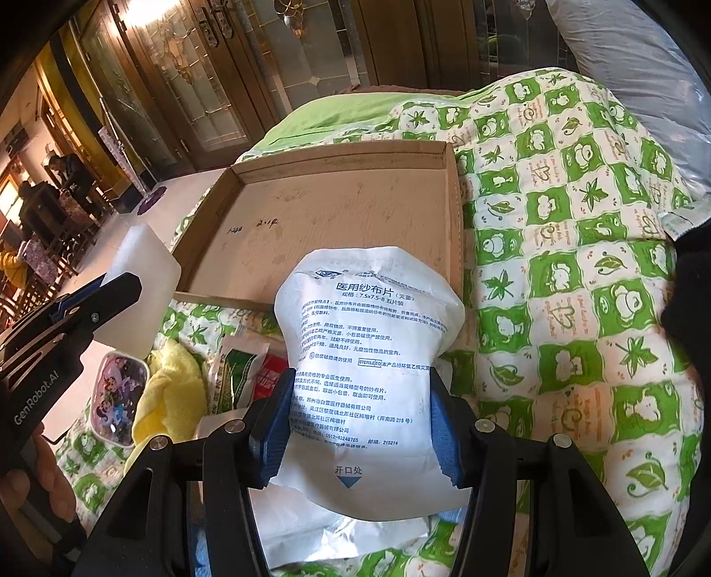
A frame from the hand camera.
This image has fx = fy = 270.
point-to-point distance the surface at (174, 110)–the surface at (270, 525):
209.4 cm
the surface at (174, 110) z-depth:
113.3 cm
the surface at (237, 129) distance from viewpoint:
121.7 cm
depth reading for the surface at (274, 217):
29.4 cm
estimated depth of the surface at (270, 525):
10.7 cm
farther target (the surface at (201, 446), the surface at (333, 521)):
The surface at (333, 521)
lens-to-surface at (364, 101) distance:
36.0 cm
